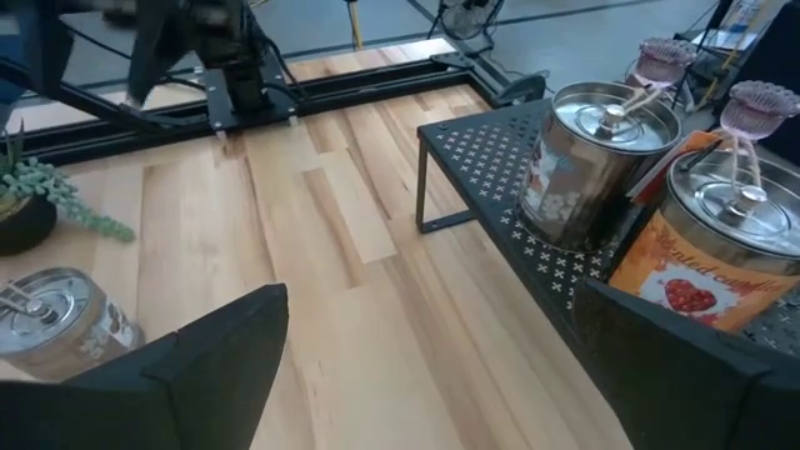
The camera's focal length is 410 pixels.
How far must you still advance to be level with the orange label seen at (718,293)?
A: 14 centimeters B: 8 centimeters
B
How far must you still advance to be level with the tin seen at (68,330)?
A: 16 centimeters B: 29 centimeters
A
left or right to line up w/ the tin seen at (68,330)?
A: right B: left
B
Is the target, the orange label seen at (718,293), left or right of where the fingers are?
A: right B: left
A
